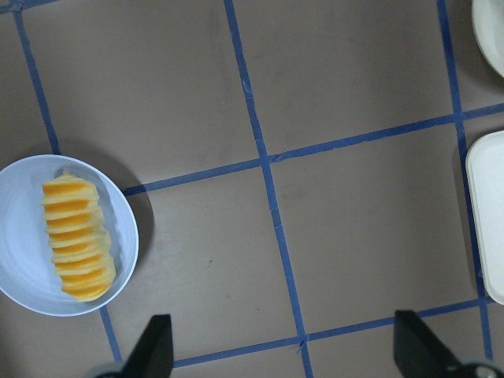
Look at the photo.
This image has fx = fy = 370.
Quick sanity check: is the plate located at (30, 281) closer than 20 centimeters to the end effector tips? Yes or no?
no

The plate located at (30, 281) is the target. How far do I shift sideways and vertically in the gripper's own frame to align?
left 29.7 centimeters / down 9.3 centimeters

